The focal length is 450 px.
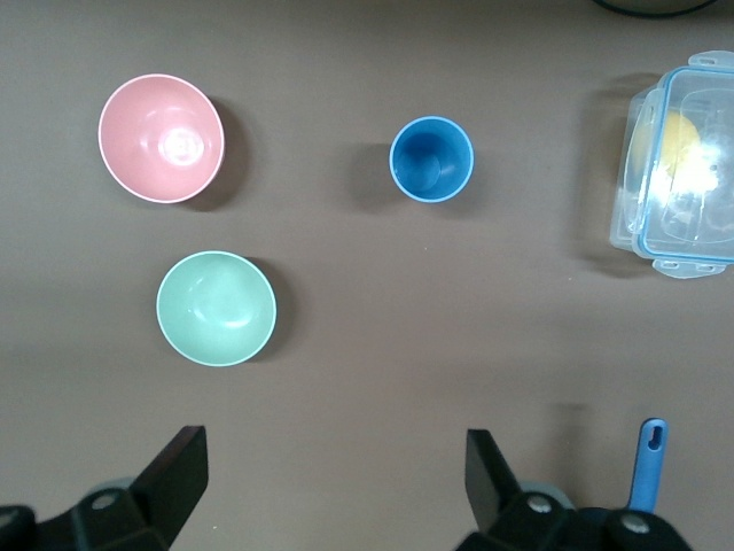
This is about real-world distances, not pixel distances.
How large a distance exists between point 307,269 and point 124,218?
0.235 m

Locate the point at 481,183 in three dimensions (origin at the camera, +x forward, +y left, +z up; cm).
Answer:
(54.7, -13.7, 11.6)

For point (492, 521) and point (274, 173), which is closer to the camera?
point (492, 521)

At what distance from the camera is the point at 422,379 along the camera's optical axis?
583 millimetres

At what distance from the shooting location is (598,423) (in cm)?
59.6

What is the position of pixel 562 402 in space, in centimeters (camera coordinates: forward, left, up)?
(59.1, -25.8, -16.7)

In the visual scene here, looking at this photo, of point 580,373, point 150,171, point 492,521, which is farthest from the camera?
point 580,373

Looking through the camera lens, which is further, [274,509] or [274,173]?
[274,509]

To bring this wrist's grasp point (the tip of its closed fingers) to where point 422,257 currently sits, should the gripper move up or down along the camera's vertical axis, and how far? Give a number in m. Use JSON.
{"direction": "up", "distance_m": 0.084}

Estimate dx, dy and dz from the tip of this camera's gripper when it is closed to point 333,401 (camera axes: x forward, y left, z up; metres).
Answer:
(0.421, 0.038, -0.103)

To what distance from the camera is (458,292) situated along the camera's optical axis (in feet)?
1.858

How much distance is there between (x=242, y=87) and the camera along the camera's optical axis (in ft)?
1.722

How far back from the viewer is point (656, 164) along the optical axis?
48.6cm

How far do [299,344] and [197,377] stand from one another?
0.464 ft

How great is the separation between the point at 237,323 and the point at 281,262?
95mm

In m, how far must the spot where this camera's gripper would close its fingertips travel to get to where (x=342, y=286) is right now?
0.403

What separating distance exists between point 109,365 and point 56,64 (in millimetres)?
370

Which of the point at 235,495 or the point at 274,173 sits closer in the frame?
the point at 274,173

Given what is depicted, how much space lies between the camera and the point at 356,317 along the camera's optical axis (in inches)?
22.41

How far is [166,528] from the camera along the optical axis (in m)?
0.120

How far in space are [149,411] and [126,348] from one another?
90 millimetres

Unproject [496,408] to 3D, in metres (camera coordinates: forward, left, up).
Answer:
(0.590, -0.168, -0.174)

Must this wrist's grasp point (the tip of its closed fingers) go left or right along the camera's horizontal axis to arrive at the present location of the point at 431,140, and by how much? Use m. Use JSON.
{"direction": "right", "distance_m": 0.080}

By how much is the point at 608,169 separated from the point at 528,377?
0.282m

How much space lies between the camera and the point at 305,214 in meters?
0.549

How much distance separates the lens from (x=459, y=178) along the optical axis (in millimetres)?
463

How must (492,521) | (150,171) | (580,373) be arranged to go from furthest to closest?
(580,373)
(150,171)
(492,521)
